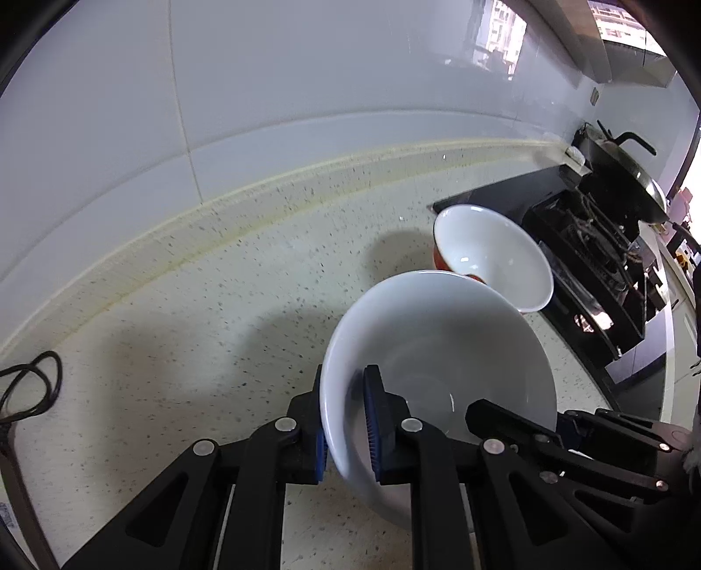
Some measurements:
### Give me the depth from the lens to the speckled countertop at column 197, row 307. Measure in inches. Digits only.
7.7

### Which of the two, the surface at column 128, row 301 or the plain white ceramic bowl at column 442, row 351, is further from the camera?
surface at column 128, row 301

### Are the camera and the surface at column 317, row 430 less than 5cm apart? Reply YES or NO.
NO

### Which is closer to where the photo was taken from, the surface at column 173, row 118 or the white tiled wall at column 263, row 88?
surface at column 173, row 118

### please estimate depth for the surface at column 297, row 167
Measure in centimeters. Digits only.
24.2

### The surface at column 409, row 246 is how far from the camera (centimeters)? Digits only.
25.2

